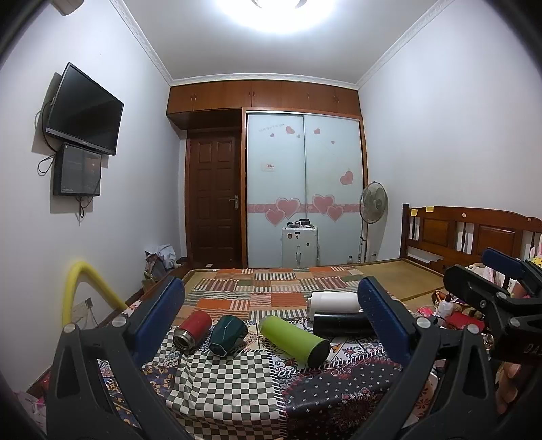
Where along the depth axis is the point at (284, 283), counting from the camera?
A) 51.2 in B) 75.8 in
A)
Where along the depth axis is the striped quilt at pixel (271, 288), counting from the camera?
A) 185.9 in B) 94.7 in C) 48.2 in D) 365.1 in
C)
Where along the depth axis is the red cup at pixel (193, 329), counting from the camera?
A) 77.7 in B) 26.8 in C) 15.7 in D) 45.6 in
C)
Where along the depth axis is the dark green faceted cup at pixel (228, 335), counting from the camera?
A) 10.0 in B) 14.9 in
B)
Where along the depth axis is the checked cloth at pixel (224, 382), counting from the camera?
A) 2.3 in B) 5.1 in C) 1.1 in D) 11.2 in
D)
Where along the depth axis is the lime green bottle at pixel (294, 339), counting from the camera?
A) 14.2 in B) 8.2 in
A)
